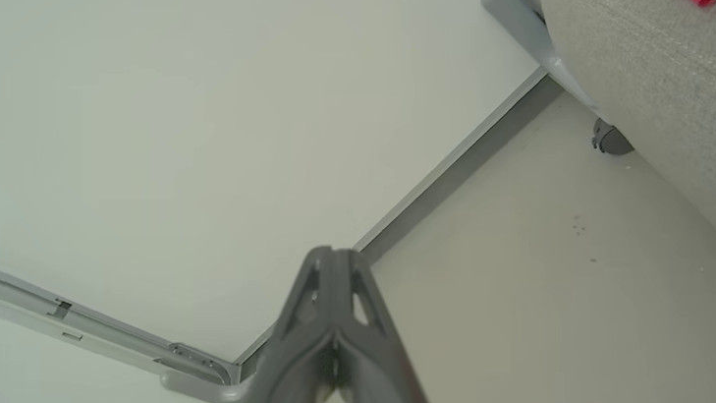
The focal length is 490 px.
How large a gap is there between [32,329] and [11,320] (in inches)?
1.73

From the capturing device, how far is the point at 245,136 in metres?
0.86

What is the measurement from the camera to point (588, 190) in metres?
0.74

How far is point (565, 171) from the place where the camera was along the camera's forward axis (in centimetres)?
79.9

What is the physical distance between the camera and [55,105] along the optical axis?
31.21 inches

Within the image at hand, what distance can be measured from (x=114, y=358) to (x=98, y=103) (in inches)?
21.73

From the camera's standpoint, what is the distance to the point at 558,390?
1.988 ft

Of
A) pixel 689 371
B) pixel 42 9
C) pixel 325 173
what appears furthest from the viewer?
pixel 325 173

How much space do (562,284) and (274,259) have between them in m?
0.58

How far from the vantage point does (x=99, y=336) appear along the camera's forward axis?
999 millimetres

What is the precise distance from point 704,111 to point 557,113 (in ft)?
2.08

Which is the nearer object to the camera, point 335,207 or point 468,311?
point 468,311

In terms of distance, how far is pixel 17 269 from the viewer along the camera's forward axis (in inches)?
38.33

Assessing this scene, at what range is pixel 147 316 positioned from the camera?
108.9 centimetres

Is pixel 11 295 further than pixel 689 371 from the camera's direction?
Yes

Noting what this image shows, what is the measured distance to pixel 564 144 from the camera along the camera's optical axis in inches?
32.84

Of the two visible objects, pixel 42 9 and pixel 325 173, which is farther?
pixel 325 173

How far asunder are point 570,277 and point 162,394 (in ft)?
2.85

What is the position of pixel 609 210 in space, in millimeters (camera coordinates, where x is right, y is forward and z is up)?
(354, 696, -14)

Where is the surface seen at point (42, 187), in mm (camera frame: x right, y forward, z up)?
(-603, 874, 31)

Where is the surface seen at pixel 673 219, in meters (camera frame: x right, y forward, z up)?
(0.394, 0.618, -0.024)

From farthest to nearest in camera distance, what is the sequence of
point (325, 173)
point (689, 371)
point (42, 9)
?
1. point (325, 173)
2. point (42, 9)
3. point (689, 371)

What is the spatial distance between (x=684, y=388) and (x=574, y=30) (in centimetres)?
38.7
